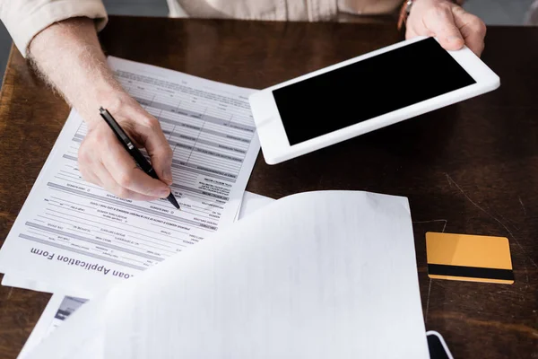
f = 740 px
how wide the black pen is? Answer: The width of the black pen is 9 millimeters.
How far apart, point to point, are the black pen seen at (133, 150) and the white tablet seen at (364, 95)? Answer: distance from the black pen seen at (133, 150) to the white tablet seen at (364, 95) is roughly 240 millimeters
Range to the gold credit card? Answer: The distance between the camera and the gold credit card comes out to 727 millimeters.
